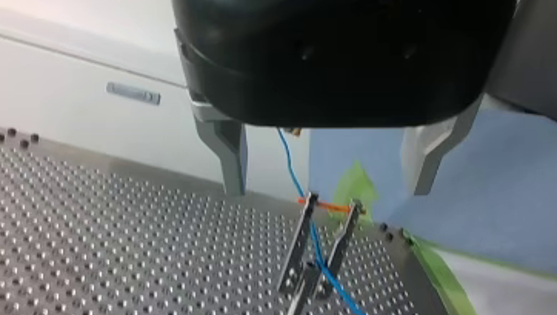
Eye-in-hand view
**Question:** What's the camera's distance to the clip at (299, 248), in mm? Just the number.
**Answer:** 251

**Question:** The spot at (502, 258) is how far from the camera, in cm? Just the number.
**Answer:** 81.5

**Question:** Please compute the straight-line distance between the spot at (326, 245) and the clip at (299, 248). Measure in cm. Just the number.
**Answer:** 35.1

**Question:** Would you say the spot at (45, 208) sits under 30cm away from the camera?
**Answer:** No.

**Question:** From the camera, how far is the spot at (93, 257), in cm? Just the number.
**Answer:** 42.7

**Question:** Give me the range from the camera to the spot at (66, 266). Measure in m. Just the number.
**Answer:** 0.403

